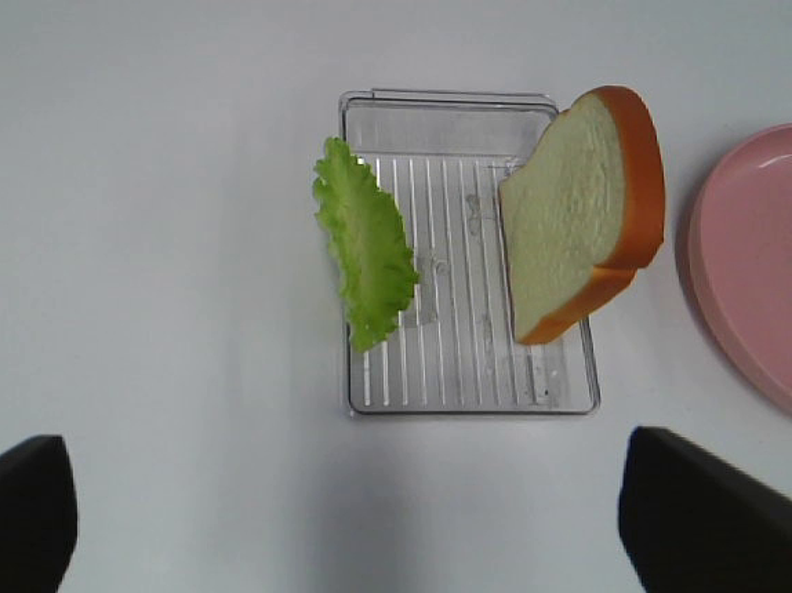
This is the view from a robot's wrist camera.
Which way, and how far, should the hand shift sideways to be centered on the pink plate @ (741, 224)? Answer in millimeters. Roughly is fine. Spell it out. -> Right by two hundred fifty-nine millimetres.
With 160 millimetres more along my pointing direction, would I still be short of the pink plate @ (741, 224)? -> Yes.
